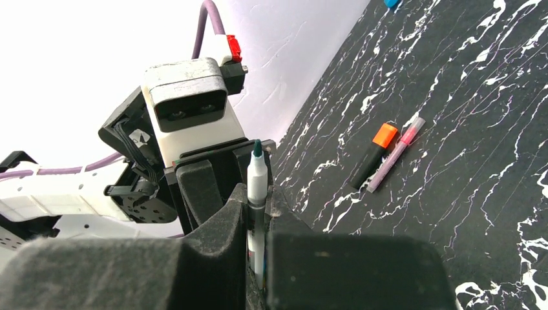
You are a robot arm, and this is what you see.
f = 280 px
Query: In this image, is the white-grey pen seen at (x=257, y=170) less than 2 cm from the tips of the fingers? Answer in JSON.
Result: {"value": false}
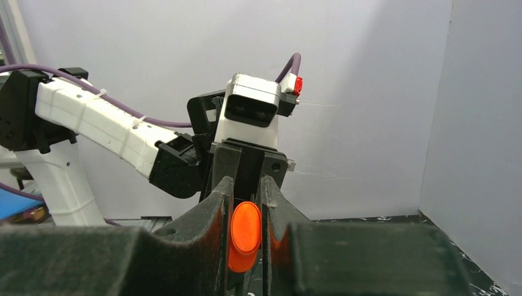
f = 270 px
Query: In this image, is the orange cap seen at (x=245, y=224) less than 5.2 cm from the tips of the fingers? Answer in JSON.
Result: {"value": true}
